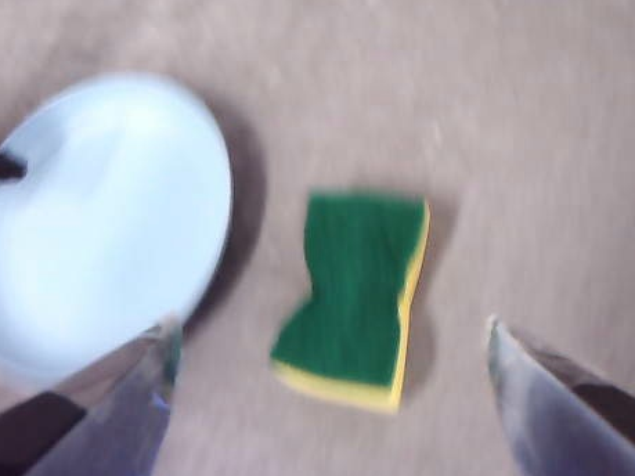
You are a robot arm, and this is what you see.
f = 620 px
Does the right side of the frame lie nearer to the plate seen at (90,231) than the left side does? no
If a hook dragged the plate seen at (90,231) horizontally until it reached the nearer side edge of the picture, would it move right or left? left
